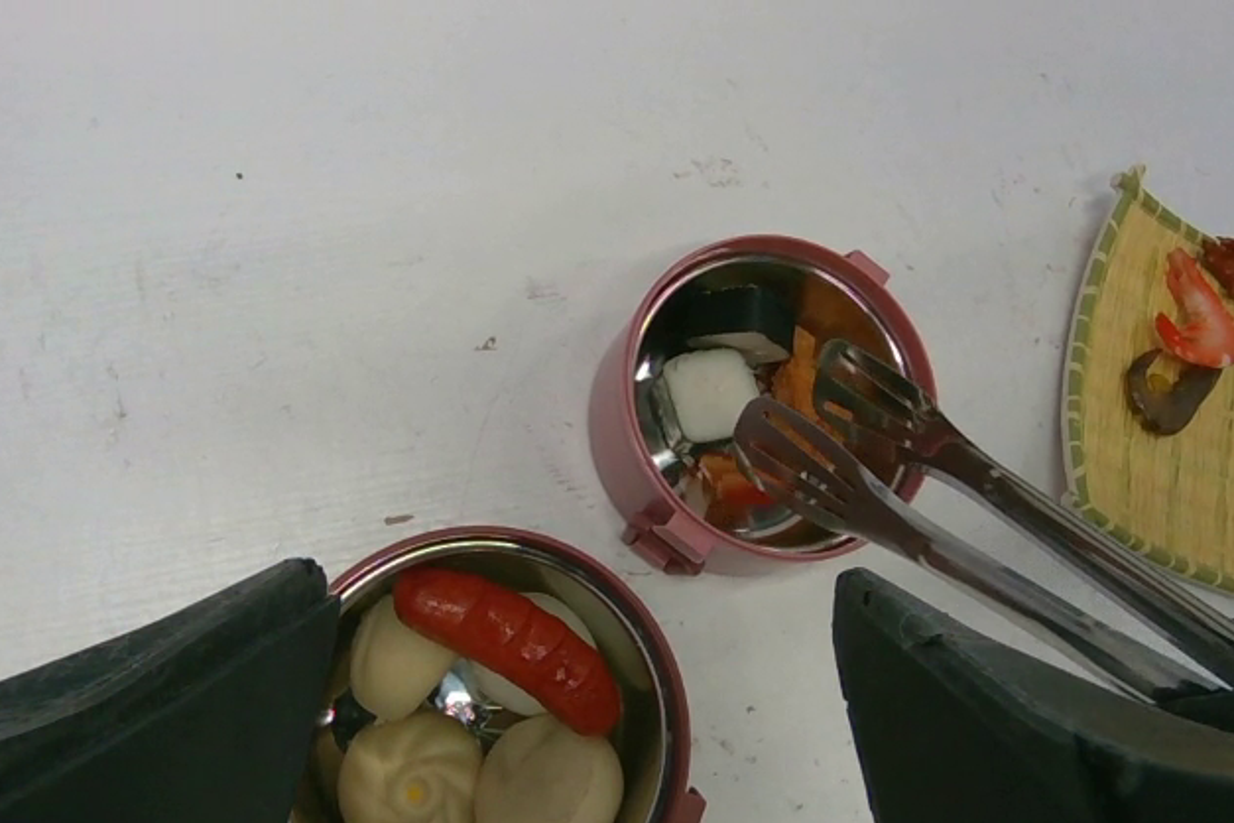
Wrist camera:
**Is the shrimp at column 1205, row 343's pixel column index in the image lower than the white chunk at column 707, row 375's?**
No.

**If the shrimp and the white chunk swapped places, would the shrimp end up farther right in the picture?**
No.

